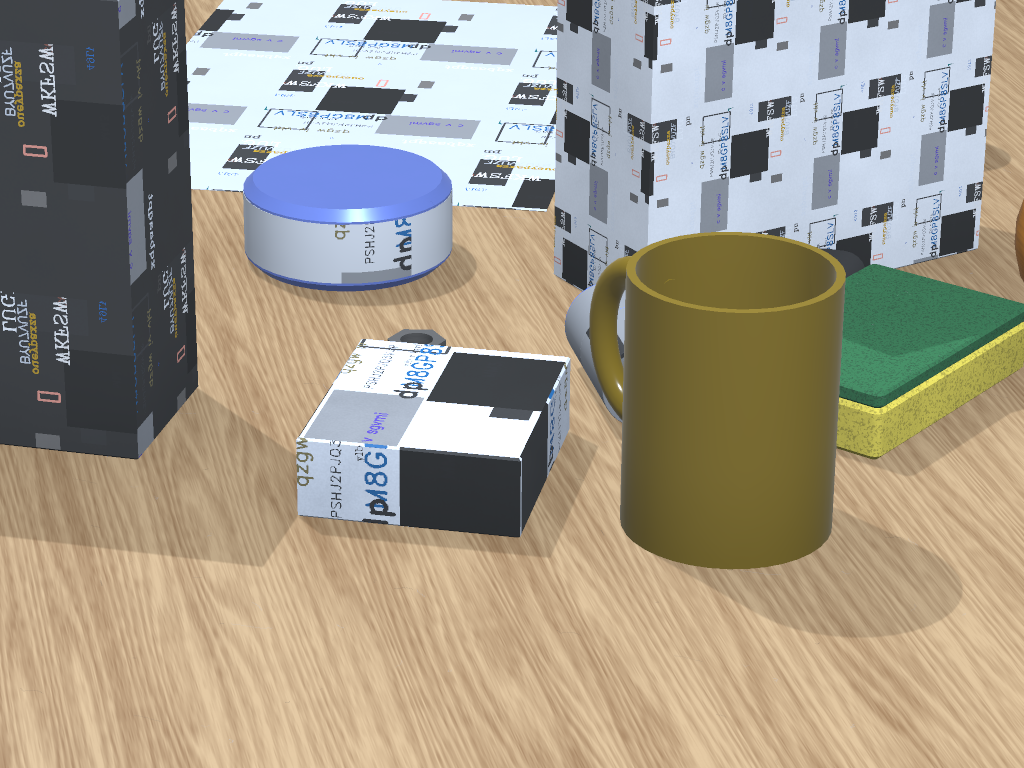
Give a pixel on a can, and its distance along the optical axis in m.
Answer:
[347, 217], 1.228 m

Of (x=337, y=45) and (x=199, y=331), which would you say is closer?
(x=199, y=331)

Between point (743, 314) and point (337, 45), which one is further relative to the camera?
point (337, 45)

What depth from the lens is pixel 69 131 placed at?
1052mm

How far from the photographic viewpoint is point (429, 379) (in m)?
1.090

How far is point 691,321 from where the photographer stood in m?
0.992

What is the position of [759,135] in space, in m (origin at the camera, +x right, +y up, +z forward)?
(0.096, 0.096, 1.205)

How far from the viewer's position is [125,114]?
41.21 inches

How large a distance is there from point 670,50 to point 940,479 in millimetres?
199

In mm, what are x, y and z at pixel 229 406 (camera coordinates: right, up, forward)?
(-103, -8, 1140)

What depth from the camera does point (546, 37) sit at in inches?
61.13

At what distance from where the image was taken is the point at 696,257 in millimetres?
1051

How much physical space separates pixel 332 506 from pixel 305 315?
182 mm

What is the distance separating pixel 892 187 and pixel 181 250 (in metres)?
0.305

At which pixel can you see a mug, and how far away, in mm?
(724,395), 998 mm

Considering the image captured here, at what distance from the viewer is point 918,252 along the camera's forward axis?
4.175 feet

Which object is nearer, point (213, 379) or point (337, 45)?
point (213, 379)

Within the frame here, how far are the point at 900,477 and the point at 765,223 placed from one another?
0.169 metres

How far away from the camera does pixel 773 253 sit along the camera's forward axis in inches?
41.27
